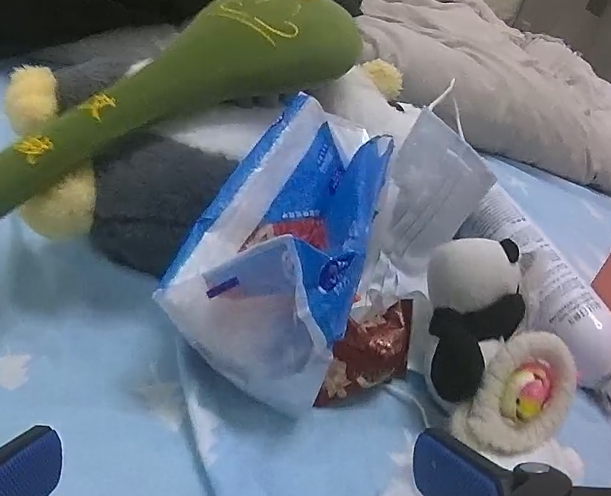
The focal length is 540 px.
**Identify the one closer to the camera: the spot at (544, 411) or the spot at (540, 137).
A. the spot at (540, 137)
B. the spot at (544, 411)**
B

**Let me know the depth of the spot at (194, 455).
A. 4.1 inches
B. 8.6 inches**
B

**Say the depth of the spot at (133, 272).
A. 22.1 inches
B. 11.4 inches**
B

